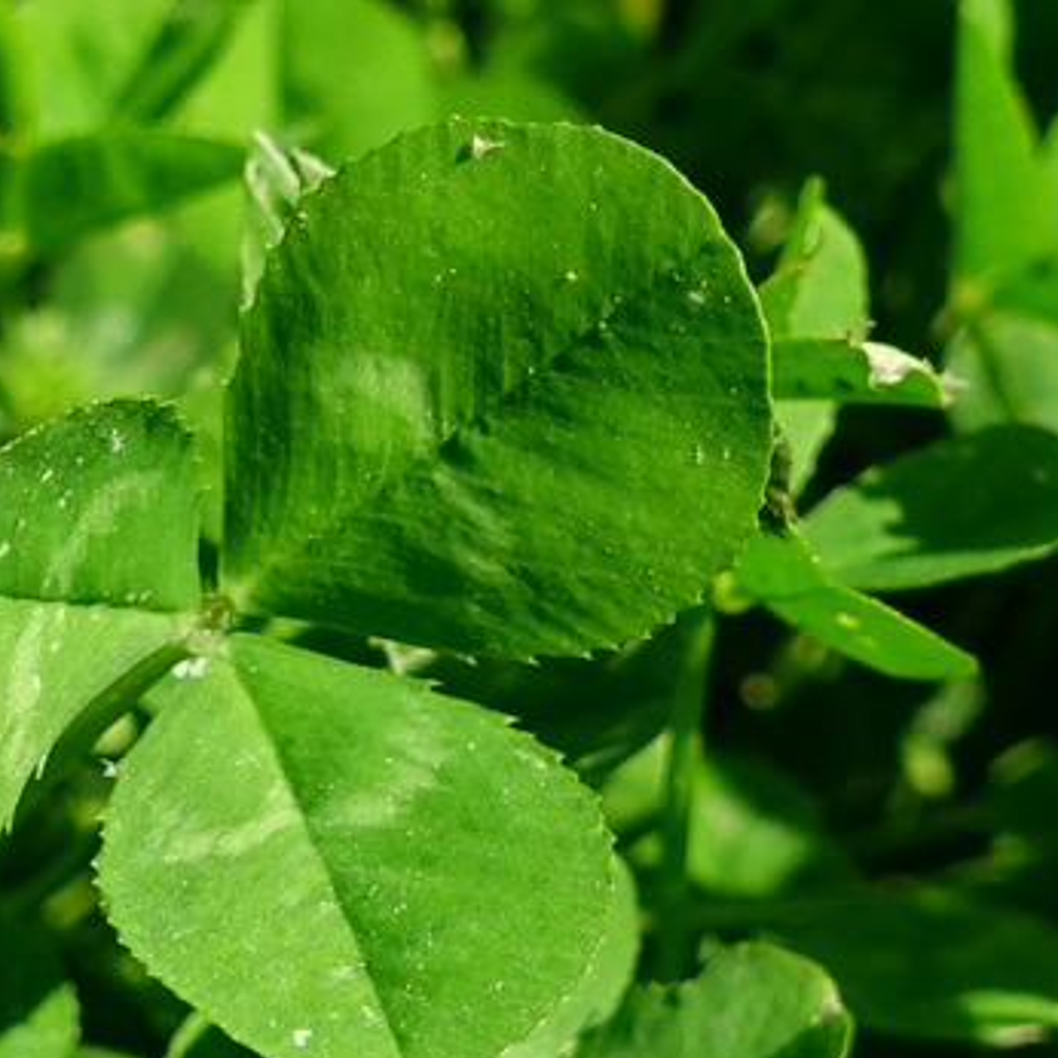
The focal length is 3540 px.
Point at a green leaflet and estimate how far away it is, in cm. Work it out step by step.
Pixel: (493, 399)
Edge pixels: (224, 582), (726, 240)
Size in pixels = √((726 - 224)² + (582 - 240)²) = 607 px
Physical size ≈ 2.1 cm
Distance from the camera = focal length · physical size / size in pixels = 3540 · 2.1 / 607 = 12.2 cm
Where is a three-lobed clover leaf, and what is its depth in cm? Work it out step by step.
Pixel: (359, 499)
Edge pixels: (111, 912), (680, 178)
Size in pixels = √((680 - 111)² + (912 - 178)²) = 929 px
Physical size ≈ 3.2 cm
Distance from the camera = focal length · physical size / size in pixels = 3540 · 3.2 / 929 = 12.2 cm
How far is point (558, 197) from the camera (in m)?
0.119
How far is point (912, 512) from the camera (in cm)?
14.7
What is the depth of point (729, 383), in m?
0.119
